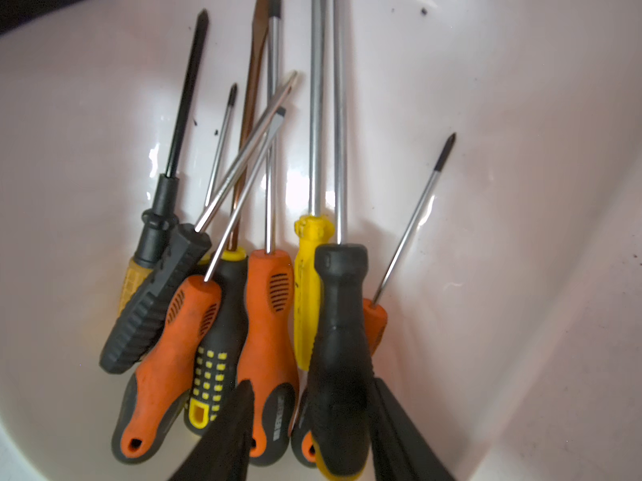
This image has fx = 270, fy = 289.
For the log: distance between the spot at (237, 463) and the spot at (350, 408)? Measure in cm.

Estimated: 3.8 cm.

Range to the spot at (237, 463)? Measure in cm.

Roughly 7.1 cm from the viewpoint.

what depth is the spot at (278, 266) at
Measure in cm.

Estimated at 11.7 cm.

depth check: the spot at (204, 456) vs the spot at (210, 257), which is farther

The spot at (210, 257), I'd say.

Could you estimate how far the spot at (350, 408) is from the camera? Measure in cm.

Somewhere near 9.1 cm.

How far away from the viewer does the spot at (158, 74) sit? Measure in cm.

11.1 cm, roughly.

